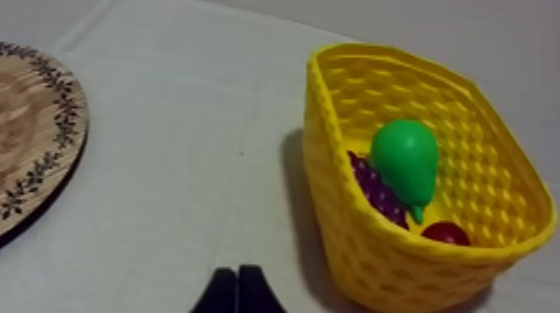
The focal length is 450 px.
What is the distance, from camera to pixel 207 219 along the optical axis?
333 mm

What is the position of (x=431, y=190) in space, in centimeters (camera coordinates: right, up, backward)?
(13.2, -2.8, -37.9)

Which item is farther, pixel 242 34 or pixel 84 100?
pixel 242 34

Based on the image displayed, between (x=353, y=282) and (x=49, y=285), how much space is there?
0.20 meters

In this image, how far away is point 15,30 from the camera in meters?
0.46

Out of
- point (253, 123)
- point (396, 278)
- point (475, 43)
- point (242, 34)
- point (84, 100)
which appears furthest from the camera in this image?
point (475, 43)

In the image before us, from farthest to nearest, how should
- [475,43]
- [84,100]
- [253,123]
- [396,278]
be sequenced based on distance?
[475,43] → [253,123] → [84,100] → [396,278]

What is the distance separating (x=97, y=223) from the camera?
0.30 m

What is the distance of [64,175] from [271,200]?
165 mm

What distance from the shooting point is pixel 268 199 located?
363 mm

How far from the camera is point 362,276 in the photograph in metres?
0.27

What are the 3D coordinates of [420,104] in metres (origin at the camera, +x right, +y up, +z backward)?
(0.137, 0.051, -0.424)

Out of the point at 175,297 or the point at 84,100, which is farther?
the point at 84,100

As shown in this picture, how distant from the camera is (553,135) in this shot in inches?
23.13

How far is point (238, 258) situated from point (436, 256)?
0.466ft

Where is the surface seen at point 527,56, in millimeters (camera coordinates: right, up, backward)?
(383, 158, -613)

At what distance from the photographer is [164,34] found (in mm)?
516

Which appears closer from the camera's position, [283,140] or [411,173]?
[411,173]

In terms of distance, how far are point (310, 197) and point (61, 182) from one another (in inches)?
7.90

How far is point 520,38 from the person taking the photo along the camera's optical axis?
0.60 metres

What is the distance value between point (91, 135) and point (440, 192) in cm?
32.0

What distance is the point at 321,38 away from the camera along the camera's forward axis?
60.1cm

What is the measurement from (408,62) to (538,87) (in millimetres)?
382
